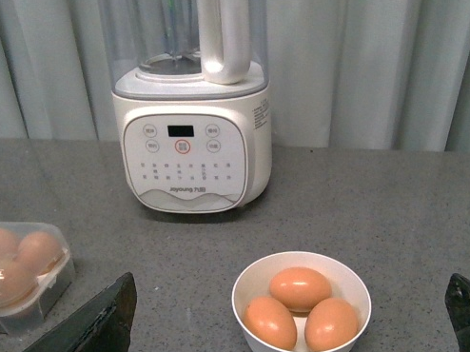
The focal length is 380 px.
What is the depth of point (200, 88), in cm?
43.2
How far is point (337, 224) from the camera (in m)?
0.498
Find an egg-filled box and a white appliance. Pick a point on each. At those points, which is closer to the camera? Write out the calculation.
Egg-filled box: pixel (11, 268), depth ≈ 34.4 cm
White appliance: pixel (215, 133), depth ≈ 43.2 cm
Comparison: 34.4 < 43.2
Answer: egg-filled box
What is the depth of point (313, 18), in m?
0.621
